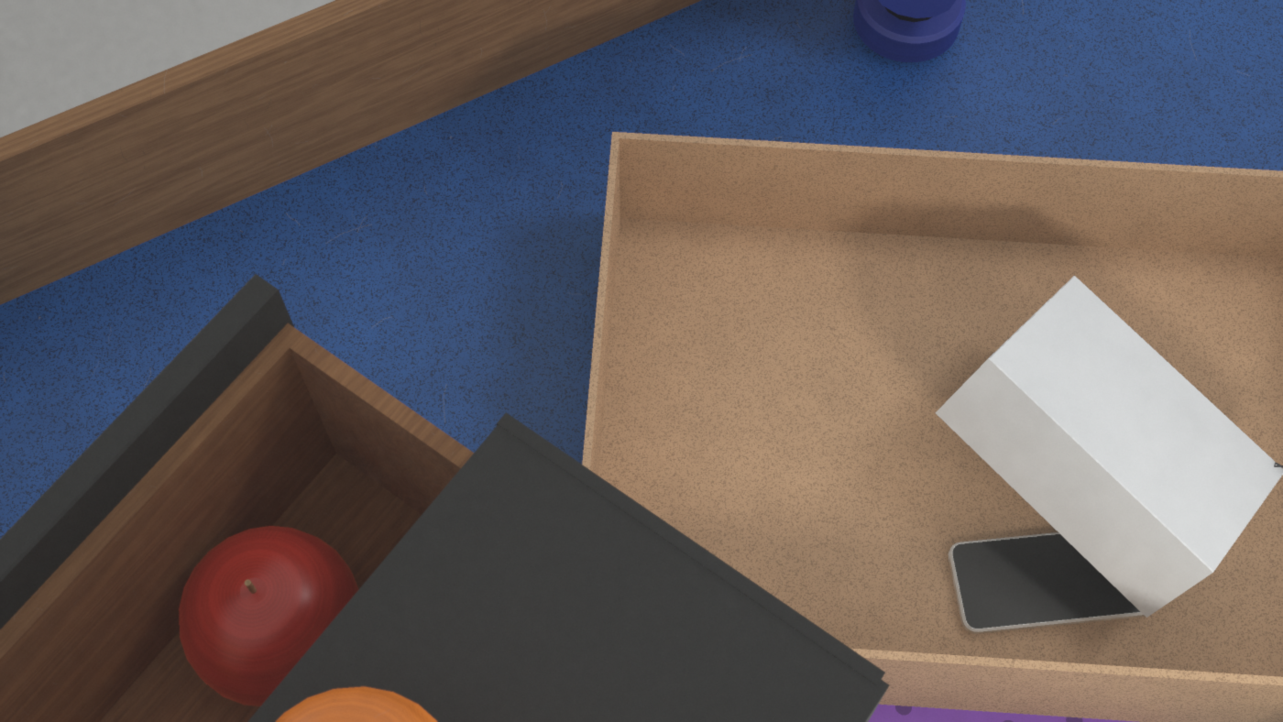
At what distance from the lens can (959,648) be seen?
113.2 cm

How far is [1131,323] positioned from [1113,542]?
240 millimetres

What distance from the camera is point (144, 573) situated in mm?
621

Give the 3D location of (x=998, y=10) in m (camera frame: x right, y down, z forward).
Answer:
(0.322, -0.316, 1.395)

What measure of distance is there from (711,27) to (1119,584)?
60.6cm

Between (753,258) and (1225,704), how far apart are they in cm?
49.4

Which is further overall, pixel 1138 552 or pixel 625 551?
pixel 1138 552

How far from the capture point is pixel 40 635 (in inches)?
22.75

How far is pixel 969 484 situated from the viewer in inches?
46.82

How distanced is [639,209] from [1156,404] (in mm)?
437

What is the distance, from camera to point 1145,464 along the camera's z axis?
107.2 centimetres

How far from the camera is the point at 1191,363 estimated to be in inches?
48.66

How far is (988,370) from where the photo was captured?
3.542 feet

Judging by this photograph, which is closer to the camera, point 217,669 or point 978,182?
point 217,669

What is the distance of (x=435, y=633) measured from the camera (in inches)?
20.99

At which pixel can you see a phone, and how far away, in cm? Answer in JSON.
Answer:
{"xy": [1030, 585], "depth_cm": 114.5}

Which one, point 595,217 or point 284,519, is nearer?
point 284,519

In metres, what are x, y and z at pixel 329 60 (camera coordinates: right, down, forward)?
(-0.244, -0.236, 1.211)
